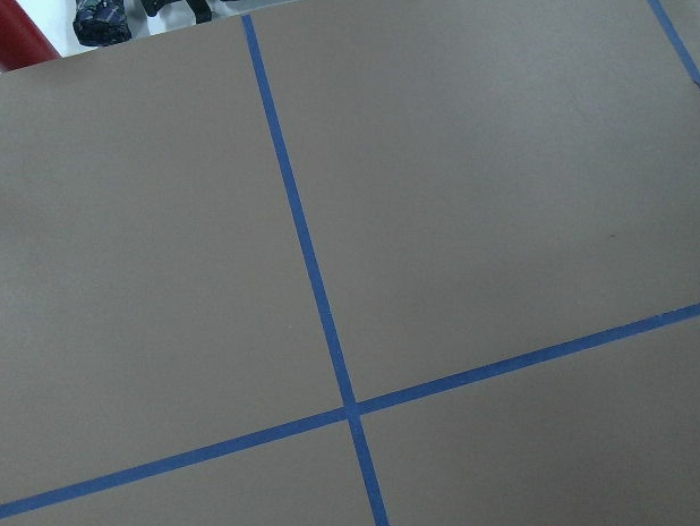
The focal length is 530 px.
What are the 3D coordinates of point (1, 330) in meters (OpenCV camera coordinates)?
(-0.299, 0.058, 0.448)

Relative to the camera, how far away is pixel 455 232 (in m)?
0.466

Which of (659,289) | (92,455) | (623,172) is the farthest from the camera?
(623,172)

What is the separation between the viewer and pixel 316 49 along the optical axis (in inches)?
20.54

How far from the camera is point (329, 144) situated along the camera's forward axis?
49.2 cm

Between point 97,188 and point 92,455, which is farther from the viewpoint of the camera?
point 97,188

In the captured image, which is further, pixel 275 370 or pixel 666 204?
pixel 666 204

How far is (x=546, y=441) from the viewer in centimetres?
41.8

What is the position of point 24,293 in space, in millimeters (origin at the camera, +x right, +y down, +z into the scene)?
(-285, 26, 457)

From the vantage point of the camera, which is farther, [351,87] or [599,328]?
[351,87]

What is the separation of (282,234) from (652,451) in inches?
13.77

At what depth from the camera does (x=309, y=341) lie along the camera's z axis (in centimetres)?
44.2

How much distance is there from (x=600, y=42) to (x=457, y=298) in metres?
0.299

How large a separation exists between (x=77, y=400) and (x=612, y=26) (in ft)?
1.980

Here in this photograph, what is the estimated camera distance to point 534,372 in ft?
1.420

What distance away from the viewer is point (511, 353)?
0.437 m

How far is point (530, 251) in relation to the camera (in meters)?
0.461

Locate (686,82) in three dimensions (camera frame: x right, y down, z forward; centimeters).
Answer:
(32.3, -17.3, 50.5)

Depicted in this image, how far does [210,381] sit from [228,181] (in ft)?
0.588

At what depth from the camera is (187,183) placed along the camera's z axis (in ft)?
1.589

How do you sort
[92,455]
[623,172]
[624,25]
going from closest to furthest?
[92,455]
[623,172]
[624,25]

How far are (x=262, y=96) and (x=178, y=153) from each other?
9.7 centimetres

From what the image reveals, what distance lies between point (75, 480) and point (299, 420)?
0.601 feet
